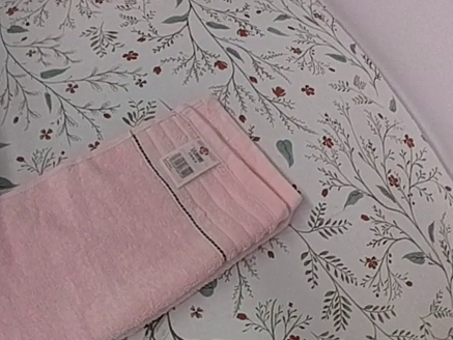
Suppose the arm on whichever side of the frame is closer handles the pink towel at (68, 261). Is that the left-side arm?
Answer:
Yes
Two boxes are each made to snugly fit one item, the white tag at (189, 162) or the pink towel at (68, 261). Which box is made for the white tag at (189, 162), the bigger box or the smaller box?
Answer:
The smaller box
